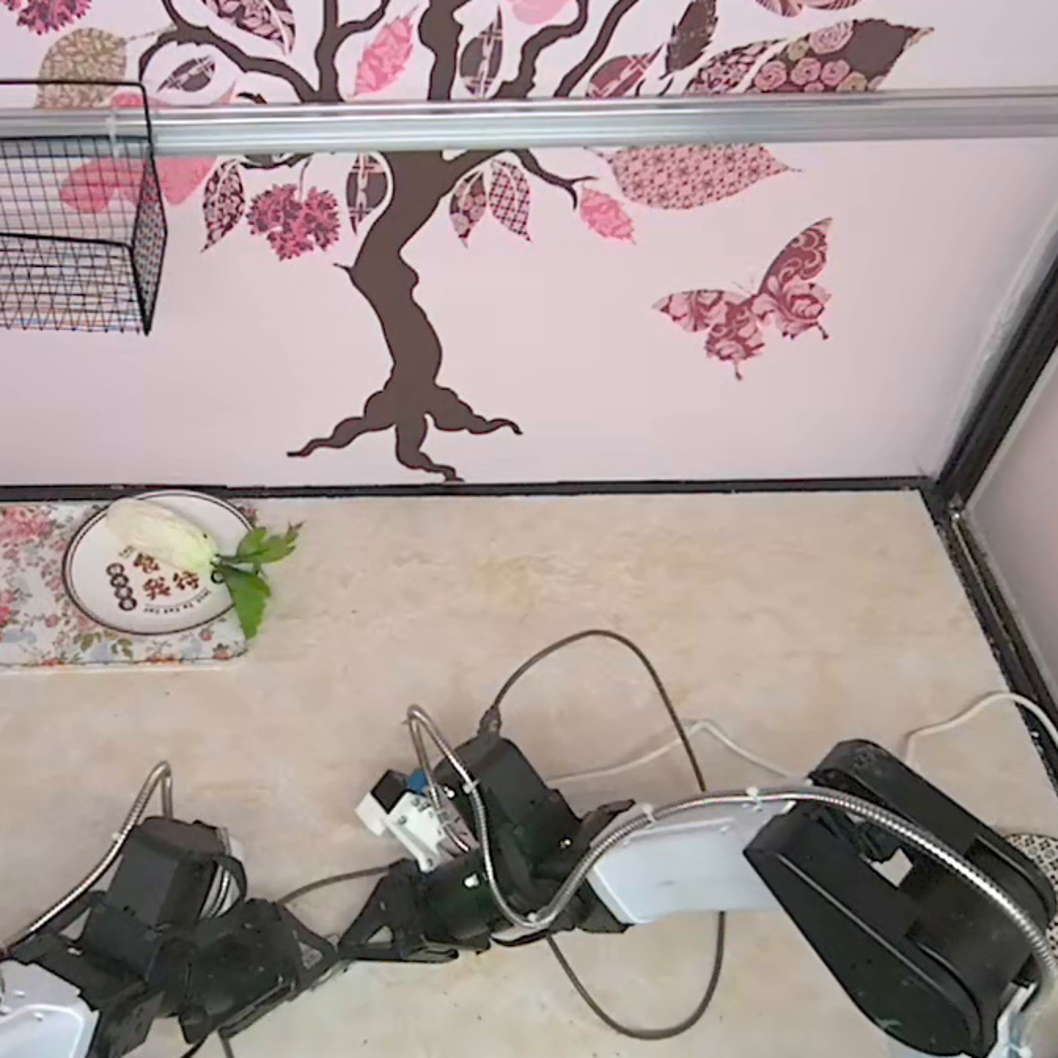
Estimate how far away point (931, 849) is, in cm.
49.3
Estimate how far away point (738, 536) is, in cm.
120.3
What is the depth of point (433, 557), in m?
1.189
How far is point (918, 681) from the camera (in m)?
1.081
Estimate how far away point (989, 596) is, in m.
1.211
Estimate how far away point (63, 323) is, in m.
0.893
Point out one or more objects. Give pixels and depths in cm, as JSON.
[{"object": "white flower with leaves", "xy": [173, 529], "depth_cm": 112.6}, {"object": "floral placemat", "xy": [11, 606], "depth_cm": 113.3}, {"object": "white patterned plate", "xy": [145, 563], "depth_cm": 116.2}]
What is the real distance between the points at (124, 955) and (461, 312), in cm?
70.8
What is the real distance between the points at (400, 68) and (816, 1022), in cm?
82.7
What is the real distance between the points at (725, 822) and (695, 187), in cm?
65.3
